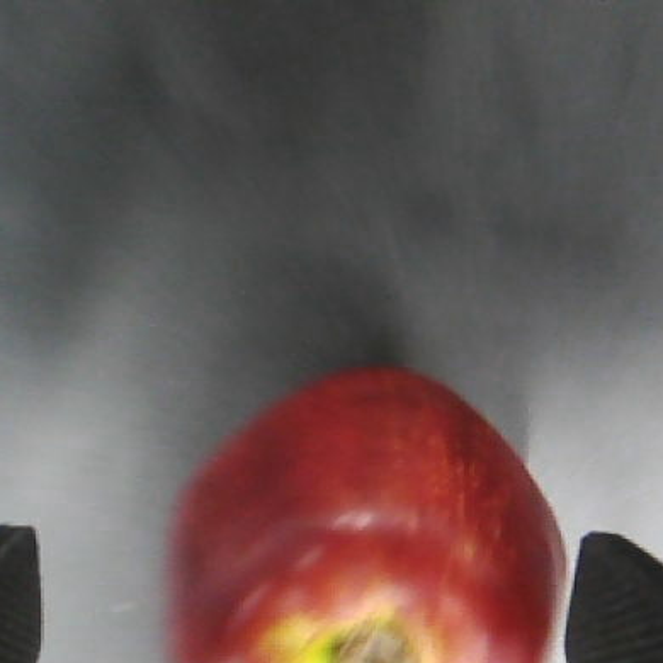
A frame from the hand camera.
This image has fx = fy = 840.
Prompt: Relative to the gripper, how far over to the left or right is the red apple?
Response: 0.3 in right.

